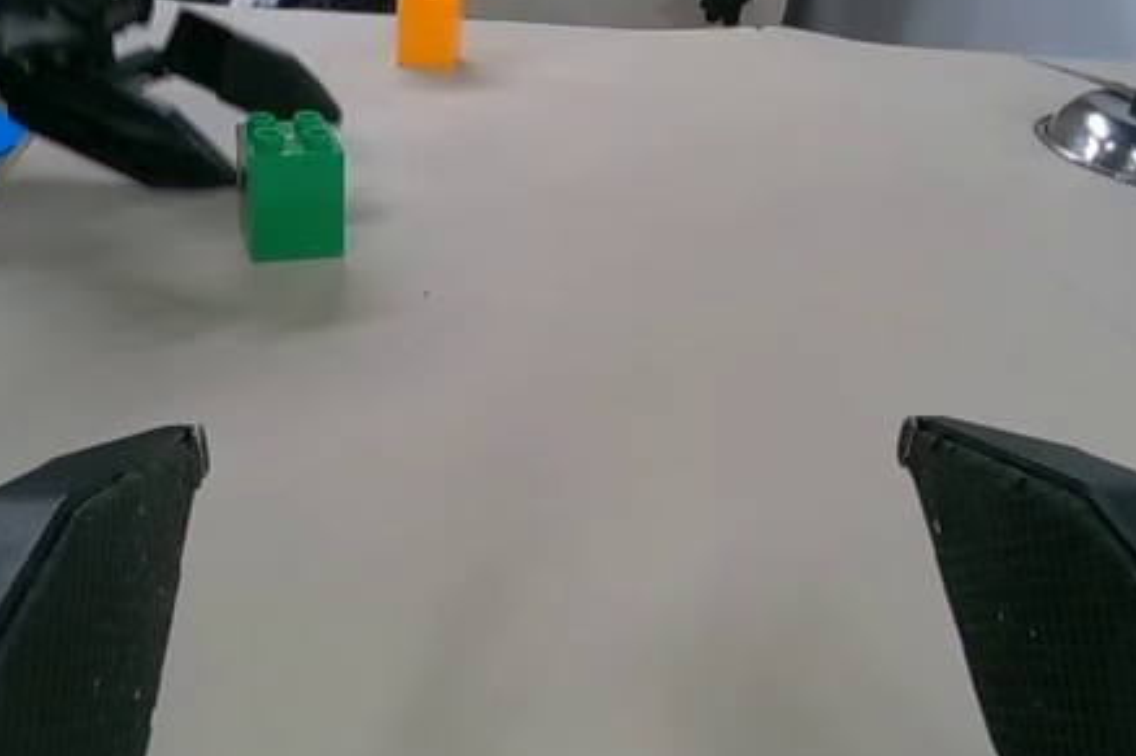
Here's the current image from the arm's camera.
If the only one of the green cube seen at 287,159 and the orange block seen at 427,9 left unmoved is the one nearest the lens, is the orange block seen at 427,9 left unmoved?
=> no
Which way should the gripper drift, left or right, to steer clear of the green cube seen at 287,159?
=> right
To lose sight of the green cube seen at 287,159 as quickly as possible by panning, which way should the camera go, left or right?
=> right
